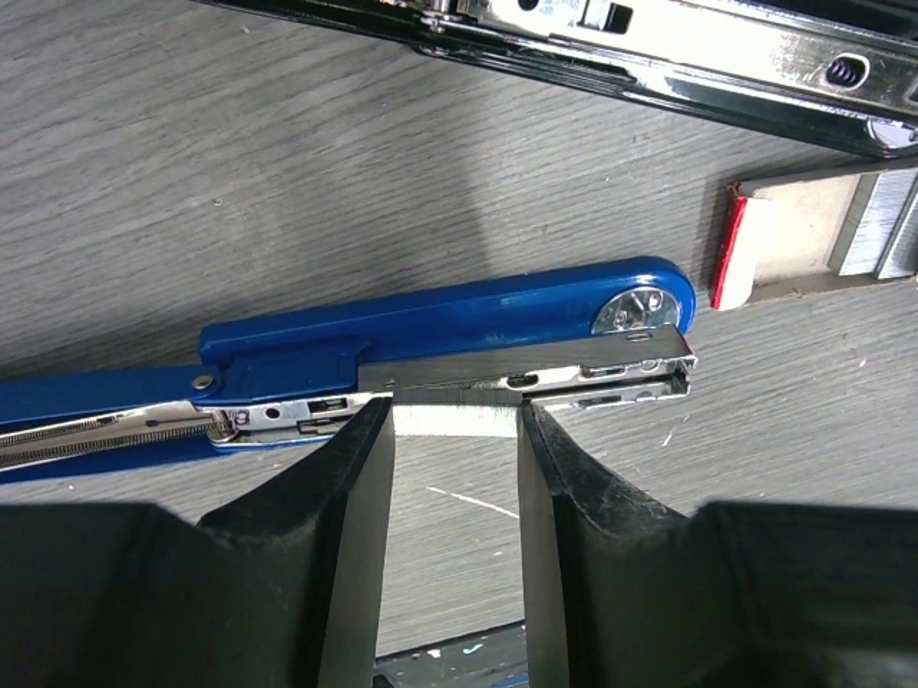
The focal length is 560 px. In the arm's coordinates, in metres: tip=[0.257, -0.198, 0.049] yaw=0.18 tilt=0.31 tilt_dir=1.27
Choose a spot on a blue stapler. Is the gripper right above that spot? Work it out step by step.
Blue stapler: pixel (581, 337)
Where the gripper would land: (449, 405)
Error right in the picture ≈ 0.045 m
Error up in the picture ≈ 0.002 m
Picture right, in the arm's axes = (cos(yaw), sin(yaw)) = (cos(0.18), sin(0.18)) = (0.984, 0.179)
Picture up, in the arm's axes = (-sin(yaw), cos(yaw)) = (-0.179, 0.984)
Move = error right × picture right + error up × picture up = 0.045 × (0.984, 0.179) + 0.002 × (-0.179, 0.984) = (0.044, 0.010) m
New position = tip + move = (0.257, -0.198) + (0.044, 0.010) = (0.301, -0.188) m
Distance to move = √(0.044² + 0.010²) = 0.045 m
Lined up (within 0.02 m)? 0.045 ≥ 0.02, so no
